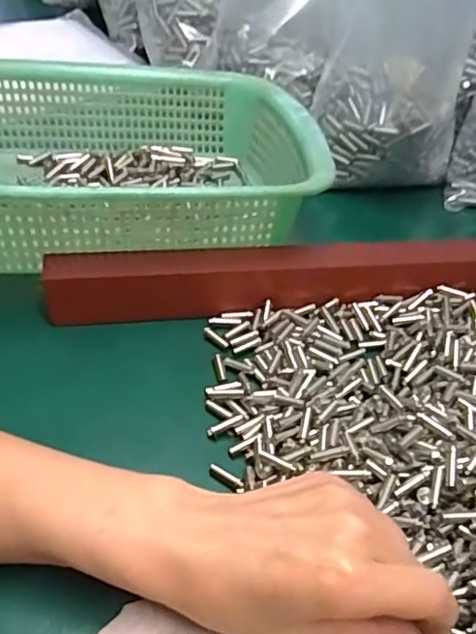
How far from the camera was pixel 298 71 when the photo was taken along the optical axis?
55.7 centimetres

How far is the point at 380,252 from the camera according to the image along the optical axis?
1.324 ft

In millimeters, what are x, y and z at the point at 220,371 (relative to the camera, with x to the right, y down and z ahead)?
(-10, 35, 362)

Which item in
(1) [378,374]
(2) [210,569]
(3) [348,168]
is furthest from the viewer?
(3) [348,168]

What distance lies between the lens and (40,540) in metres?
0.229

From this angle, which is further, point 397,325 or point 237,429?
point 397,325

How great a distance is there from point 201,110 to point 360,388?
0.308 m

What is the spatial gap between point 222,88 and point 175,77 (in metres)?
0.040

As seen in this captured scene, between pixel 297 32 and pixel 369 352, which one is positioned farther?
pixel 297 32

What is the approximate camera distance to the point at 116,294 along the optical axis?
1.239ft

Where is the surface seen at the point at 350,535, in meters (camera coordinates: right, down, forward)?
(0.041, 0.081, 0.204)

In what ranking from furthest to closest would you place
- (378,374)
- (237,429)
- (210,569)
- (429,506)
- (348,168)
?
(348,168)
(378,374)
(237,429)
(429,506)
(210,569)

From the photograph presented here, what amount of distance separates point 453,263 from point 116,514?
29.3cm

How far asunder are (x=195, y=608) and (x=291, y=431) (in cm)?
11.7

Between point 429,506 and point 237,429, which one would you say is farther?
point 237,429

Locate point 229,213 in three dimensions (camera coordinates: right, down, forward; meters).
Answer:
(-0.004, -0.064, 0.380)

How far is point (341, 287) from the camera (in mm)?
407

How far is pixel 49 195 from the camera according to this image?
13.34 inches

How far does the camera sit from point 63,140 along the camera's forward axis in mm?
529

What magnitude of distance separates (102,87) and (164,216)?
0.201m

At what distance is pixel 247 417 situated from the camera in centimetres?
33.0

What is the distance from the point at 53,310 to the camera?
377 millimetres

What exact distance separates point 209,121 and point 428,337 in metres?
0.289
